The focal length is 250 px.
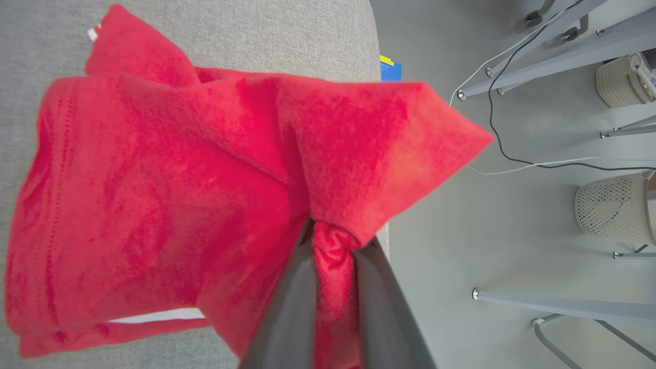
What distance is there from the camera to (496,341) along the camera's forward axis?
0.94 metres

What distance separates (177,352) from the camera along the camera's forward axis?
0.16 metres

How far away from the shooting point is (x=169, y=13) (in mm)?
174

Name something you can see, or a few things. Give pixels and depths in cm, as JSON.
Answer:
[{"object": "garment", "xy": [154, 168], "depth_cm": 12.7}]

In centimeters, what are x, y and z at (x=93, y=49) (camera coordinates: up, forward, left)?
(7.6, 13.7, 13.3)

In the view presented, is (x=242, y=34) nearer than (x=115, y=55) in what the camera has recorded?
No

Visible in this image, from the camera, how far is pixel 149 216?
5.08 inches

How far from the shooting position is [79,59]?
5.79 inches

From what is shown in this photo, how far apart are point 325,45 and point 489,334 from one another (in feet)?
3.81

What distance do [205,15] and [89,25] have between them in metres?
0.07

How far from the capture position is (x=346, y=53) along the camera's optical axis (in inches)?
9.97

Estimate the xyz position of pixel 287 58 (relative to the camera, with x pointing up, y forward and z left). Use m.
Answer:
(0.109, 0.217, 0.033)

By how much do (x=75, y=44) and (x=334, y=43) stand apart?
19.9cm

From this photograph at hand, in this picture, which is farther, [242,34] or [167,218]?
[242,34]

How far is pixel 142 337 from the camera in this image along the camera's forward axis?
0.14 m

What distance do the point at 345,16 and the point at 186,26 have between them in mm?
158

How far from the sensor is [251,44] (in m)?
0.20
